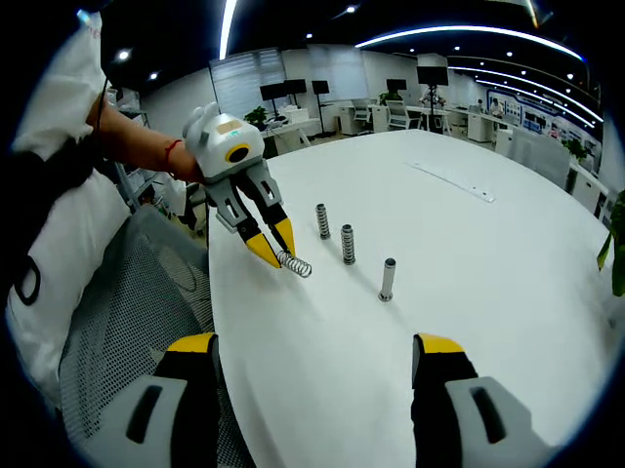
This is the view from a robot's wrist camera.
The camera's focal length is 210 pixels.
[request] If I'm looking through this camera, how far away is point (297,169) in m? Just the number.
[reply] 0.646
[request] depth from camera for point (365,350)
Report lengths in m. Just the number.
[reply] 0.185
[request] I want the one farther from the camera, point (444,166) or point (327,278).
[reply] point (444,166)
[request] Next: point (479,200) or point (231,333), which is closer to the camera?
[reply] point (231,333)
